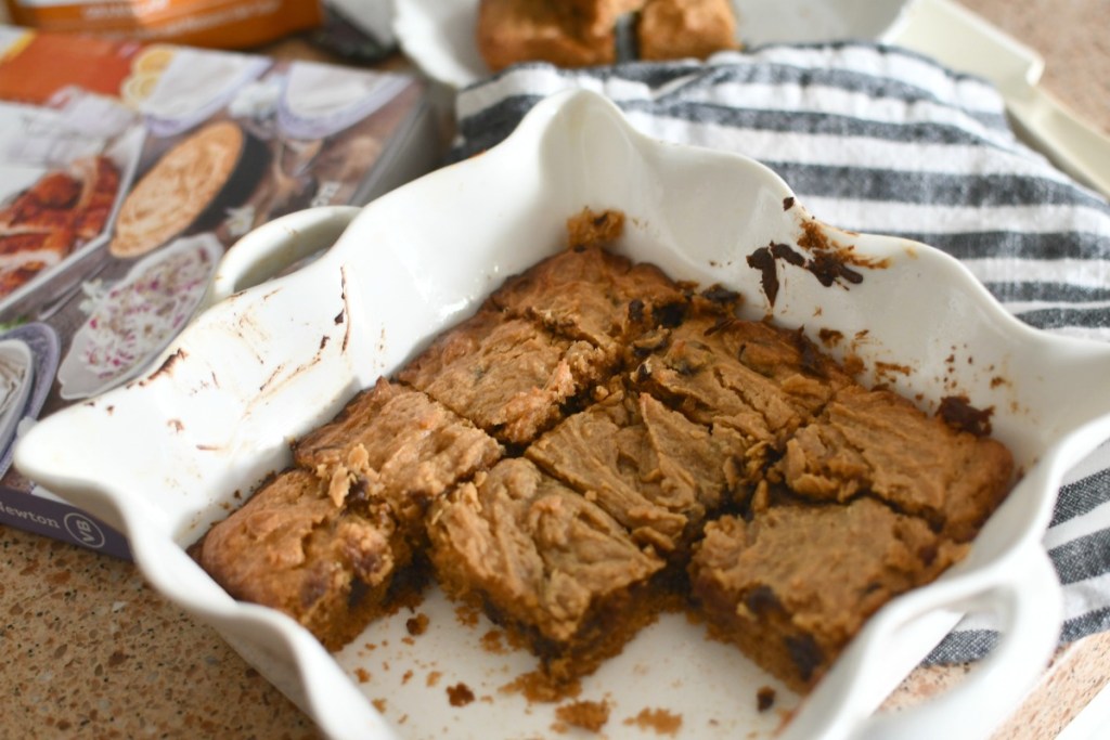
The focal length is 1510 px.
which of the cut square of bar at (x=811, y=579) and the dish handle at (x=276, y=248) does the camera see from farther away the dish handle
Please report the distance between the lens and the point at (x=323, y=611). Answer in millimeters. 394 millimetres
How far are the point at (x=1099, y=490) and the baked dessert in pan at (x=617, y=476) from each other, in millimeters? 137 millimetres
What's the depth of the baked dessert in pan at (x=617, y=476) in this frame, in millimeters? 414 millimetres
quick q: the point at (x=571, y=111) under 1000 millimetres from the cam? yes
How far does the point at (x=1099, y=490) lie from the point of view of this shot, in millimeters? 426 millimetres
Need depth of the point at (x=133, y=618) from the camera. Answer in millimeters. 428 millimetres
